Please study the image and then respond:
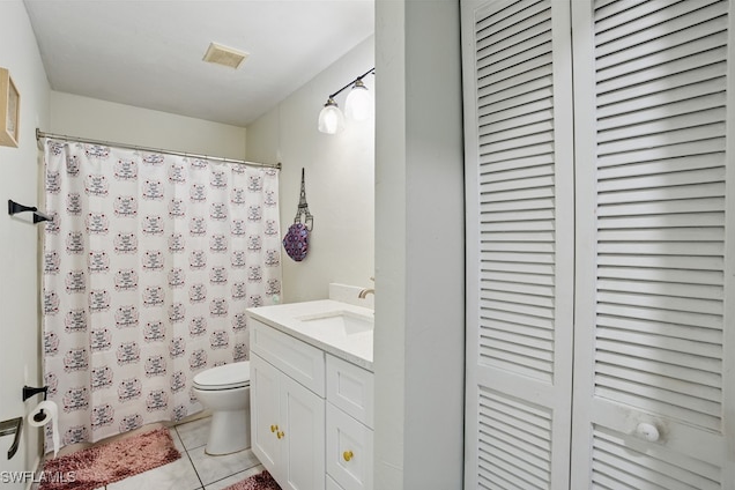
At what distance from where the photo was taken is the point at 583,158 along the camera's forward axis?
77 cm

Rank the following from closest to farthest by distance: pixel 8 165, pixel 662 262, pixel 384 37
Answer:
1. pixel 662 262
2. pixel 384 37
3. pixel 8 165

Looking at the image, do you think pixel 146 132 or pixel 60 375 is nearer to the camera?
pixel 60 375

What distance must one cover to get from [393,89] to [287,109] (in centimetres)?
218

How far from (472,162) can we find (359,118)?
106 cm

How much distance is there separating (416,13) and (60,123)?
10.0ft

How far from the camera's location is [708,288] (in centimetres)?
64

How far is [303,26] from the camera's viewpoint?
1910mm

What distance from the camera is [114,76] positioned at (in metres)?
2.46

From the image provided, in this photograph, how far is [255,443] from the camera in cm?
196

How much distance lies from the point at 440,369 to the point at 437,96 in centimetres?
70

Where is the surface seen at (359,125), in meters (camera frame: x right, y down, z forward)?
(-0.04, -0.70, 2.11)

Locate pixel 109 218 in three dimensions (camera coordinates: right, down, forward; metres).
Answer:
(-1.60, -0.16, 2.23)

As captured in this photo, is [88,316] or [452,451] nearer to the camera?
[452,451]

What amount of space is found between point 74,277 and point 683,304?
2.74 metres

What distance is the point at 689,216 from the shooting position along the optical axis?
661 millimetres

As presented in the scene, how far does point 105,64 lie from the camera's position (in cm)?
229

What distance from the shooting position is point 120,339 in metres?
2.25

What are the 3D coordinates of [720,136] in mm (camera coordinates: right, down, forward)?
(609, -186, 623)

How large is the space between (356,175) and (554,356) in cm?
157

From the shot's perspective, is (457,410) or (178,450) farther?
(178,450)

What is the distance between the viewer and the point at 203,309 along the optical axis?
8.31ft

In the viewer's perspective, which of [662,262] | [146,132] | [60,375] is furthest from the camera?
[146,132]
